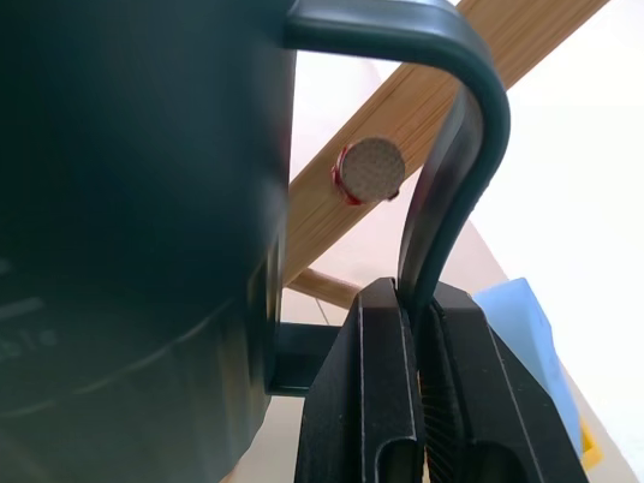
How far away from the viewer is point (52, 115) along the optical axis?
5.3 centimetres

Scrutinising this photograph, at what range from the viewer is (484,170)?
6.3 cm

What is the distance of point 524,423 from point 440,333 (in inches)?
0.71

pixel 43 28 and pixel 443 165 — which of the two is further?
pixel 443 165

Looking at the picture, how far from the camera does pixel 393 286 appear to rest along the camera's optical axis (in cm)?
8.8

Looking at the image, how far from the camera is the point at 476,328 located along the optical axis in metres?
0.073

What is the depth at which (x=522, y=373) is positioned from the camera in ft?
0.217

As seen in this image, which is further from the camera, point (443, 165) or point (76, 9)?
point (443, 165)

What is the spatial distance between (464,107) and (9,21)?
0.054 metres

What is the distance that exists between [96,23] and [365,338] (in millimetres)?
52

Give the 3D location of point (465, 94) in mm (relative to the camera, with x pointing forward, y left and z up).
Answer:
(63, -19, 19)

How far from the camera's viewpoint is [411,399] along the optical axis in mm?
61

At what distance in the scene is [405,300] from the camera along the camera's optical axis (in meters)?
0.081

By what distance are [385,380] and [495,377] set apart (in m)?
0.016

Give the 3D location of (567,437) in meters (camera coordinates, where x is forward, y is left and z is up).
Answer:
(0.059, -0.032, -0.025)

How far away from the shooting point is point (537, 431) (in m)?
0.059

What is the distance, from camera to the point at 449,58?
0.058m

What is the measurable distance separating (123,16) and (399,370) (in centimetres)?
5.5

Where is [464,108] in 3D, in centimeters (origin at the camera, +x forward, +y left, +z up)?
(6.6, -2.0, 1.8)

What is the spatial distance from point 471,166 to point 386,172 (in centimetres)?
5.7
